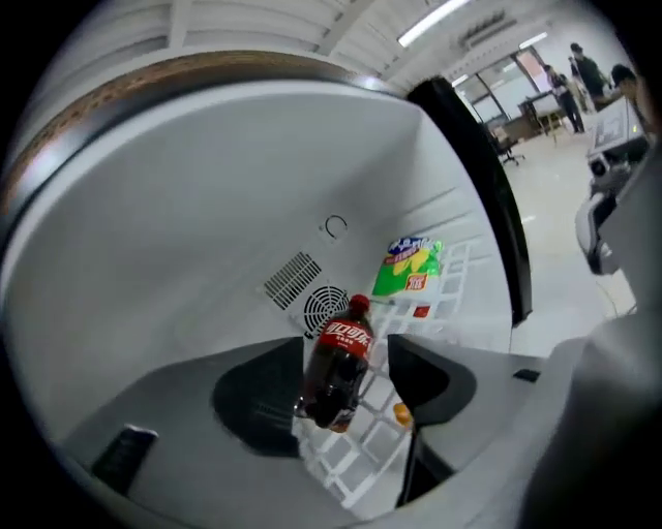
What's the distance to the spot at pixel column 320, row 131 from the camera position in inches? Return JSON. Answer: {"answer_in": 3.2}
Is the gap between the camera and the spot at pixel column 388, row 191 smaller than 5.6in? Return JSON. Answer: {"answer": false}
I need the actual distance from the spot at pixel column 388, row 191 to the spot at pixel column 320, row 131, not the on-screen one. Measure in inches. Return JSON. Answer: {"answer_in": 6.7}
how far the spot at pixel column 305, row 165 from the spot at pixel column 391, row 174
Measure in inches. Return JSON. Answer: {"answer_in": 5.8}
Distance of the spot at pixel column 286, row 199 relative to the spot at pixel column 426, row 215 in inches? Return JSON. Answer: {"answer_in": 7.8}
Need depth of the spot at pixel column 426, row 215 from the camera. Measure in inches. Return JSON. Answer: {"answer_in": 8.4}
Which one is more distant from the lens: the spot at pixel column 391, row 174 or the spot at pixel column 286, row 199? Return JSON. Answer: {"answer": "spot at pixel column 391, row 174"}
